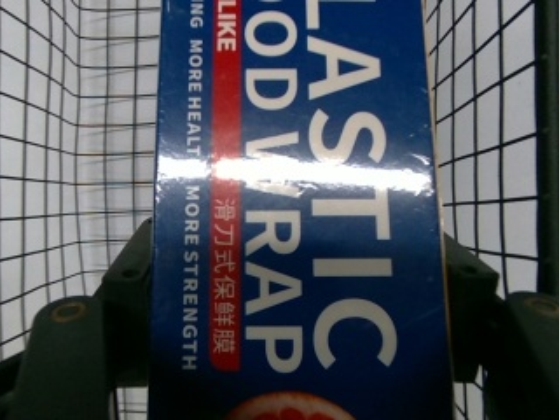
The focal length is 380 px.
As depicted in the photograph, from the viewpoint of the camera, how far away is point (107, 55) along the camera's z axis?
0.17 m

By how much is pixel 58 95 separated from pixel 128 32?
0.146 ft

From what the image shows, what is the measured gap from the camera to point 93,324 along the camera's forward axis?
0.191ft

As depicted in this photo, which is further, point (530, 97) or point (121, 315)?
point (530, 97)

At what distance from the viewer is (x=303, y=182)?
0.06m

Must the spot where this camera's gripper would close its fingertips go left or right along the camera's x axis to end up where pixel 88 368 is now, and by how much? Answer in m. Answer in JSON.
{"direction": "left", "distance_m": 0.026}

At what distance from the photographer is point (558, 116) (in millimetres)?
79

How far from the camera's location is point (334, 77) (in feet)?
0.20

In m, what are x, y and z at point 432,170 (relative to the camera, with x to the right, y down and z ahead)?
(0.024, -0.006, 0.061)

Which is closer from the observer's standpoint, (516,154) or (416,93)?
(416,93)

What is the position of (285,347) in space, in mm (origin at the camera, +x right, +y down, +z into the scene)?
(1, 20, 56)

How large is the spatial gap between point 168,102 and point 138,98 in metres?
0.12

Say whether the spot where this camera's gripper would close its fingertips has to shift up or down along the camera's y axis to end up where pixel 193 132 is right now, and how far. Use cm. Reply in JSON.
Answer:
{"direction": "up", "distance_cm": 1.9}

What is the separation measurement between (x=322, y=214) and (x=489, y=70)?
0.455ft

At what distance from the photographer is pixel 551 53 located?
7.9 centimetres

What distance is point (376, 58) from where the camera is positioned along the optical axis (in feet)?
0.21

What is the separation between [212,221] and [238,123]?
0.02 metres

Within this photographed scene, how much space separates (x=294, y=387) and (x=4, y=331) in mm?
182

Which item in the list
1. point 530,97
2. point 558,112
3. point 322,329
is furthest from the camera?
point 530,97

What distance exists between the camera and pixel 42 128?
0.17 metres

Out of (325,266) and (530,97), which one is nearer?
(325,266)

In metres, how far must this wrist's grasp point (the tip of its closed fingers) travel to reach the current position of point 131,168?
0.09

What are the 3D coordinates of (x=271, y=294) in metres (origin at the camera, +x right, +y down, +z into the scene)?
(-0.001, 0.013, 0.057)

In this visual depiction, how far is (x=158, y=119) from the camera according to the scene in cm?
5.9

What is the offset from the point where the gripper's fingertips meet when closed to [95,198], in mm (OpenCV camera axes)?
(-86, -12, 58)

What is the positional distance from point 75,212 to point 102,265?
2.8 cm

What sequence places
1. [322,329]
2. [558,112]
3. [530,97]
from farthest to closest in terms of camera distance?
1. [530,97]
2. [558,112]
3. [322,329]
